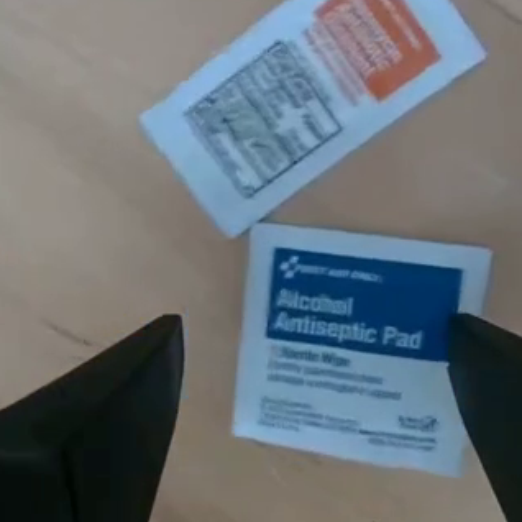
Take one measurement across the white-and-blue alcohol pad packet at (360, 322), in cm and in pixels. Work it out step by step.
Actual size ≈ 5.1 cm
Edges: (345, 458), (371, 235)
Size in the image = sqrt((371 - 345)^2 + (458 - 235)^2) = 225 px
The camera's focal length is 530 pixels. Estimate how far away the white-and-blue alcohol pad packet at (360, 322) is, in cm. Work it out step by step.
Depth = focal length * actual size / size in the image = 530 * 5.1 / 225 = 12.0 cm
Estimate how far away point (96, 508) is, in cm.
6.6
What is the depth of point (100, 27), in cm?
11.0
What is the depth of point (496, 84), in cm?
10.4
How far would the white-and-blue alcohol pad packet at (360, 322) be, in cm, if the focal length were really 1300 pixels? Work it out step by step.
Depth = focal length * actual size / size in the image = 1300 * 5.1 / 225 = 29.5 cm
